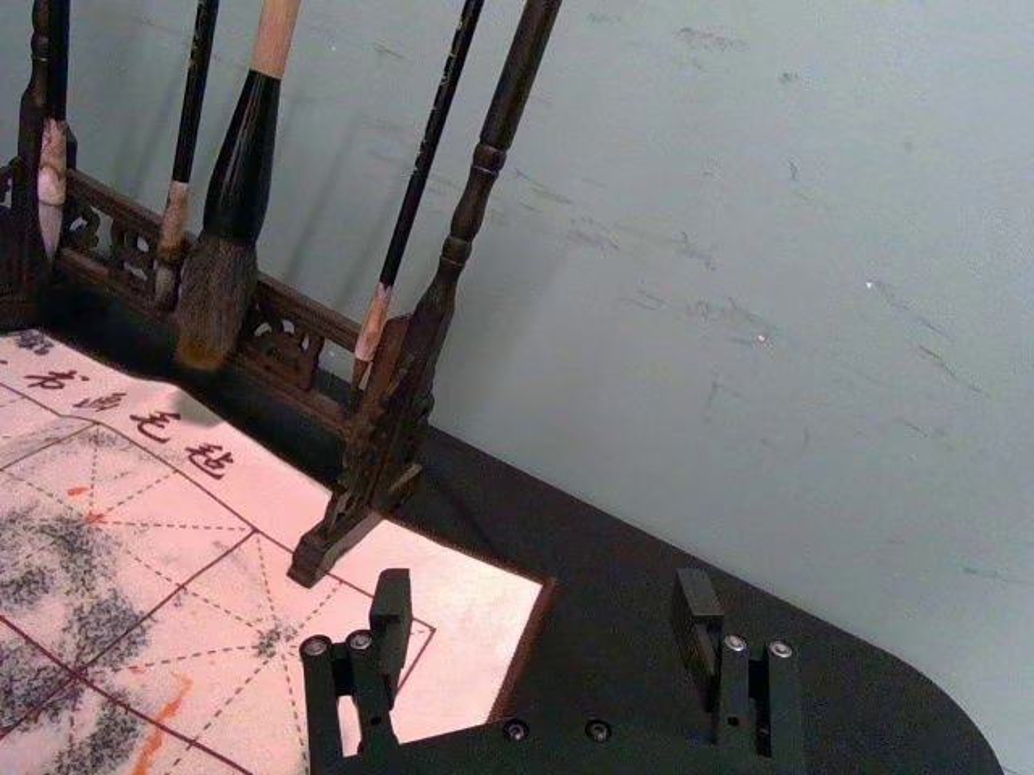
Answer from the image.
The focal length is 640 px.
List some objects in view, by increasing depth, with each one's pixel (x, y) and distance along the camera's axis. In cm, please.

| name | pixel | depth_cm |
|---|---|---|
| white calligraphy mat | [152, 622] | 24.9 |
| calligraphy brush | [218, 278] | 29.0 |
| calligraphy brush | [170, 244] | 31.3 |
| calligraphy brush | [52, 171] | 32.5 |
| wooden brush stand | [109, 242] | 42.8 |

